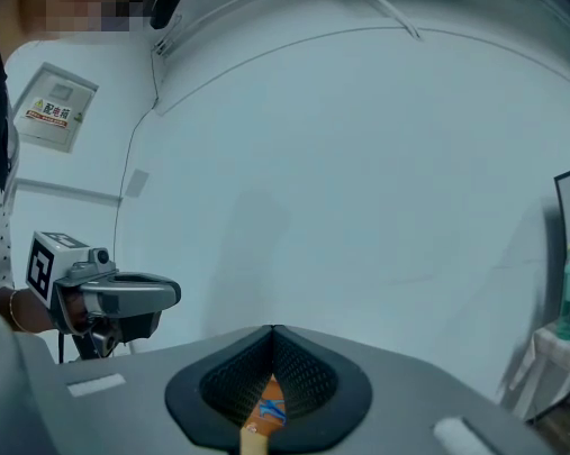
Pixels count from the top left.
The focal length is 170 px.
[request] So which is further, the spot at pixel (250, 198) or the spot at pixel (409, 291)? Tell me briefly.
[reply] The spot at pixel (250, 198), I'd say.
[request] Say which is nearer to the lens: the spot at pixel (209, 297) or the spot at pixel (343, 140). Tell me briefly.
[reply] The spot at pixel (343, 140).
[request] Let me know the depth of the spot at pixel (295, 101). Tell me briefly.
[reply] 621 mm or so.
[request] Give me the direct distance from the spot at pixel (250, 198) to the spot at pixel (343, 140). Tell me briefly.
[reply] About 386 mm, straight-line.
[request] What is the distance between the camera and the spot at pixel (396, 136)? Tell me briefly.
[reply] 483 mm, roughly.
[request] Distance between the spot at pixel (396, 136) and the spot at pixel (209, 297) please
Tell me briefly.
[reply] ~915 mm
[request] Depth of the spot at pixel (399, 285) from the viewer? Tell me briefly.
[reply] Looks like 431 mm.
